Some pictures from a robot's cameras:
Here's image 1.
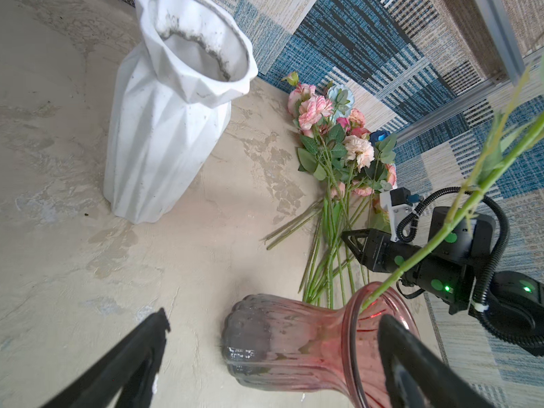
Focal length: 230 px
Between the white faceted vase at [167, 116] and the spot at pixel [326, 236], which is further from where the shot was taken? The spot at pixel [326, 236], by depth.
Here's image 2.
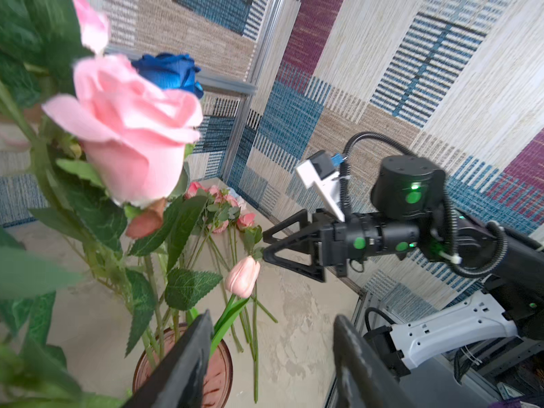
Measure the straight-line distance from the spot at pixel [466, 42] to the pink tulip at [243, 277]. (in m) I get 0.70 m.
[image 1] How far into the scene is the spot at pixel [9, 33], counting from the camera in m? Around 0.28 m.
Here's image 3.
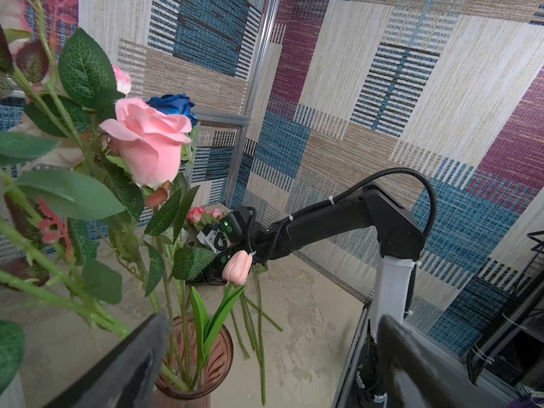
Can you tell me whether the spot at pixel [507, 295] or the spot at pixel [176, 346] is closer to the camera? Going with the spot at pixel [176, 346].
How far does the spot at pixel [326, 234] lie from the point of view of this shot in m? The spot at pixel [326, 234] sits about 0.45 m away.
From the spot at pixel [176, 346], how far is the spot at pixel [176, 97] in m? About 0.30 m.
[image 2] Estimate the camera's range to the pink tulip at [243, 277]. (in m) I'd say 0.26 m.
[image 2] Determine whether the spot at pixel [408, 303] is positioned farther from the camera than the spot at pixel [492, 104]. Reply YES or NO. YES
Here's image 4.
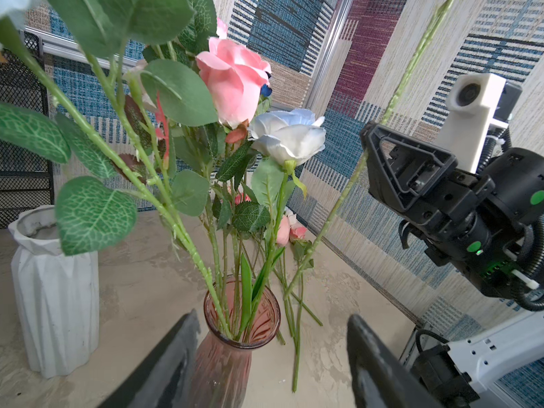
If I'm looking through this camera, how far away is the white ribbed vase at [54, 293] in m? Its depth is about 0.27 m.
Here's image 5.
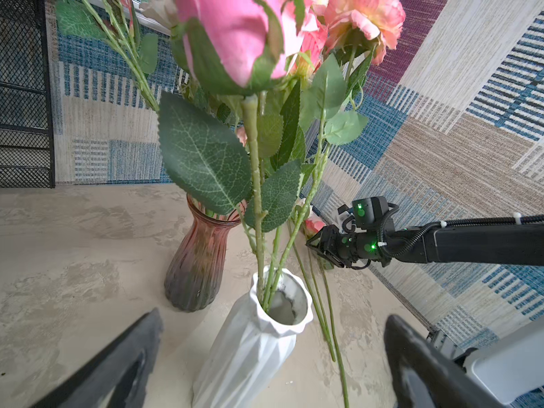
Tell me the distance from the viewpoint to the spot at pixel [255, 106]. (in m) I'd estimate 0.10 m.
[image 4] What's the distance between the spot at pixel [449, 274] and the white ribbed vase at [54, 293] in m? Just about 0.88 m.
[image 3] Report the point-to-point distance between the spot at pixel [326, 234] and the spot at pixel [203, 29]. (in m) It comes to 0.65 m.
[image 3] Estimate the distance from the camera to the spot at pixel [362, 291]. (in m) It's 0.84 m away.
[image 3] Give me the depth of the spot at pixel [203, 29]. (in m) I'd say 0.66 m.
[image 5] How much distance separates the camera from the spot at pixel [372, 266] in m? Estimated at 0.83 m.
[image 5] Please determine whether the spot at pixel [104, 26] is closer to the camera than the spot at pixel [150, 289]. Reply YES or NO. YES
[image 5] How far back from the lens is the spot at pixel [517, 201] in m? The spot at pixel [517, 201] sits about 0.55 m away.
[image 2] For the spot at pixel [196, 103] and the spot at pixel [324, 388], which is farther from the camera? The spot at pixel [324, 388] is further away.
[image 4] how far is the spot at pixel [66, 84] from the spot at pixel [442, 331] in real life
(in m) I'd say 1.15 m.
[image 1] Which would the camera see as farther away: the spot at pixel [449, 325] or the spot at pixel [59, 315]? The spot at pixel [449, 325] is the more distant one.
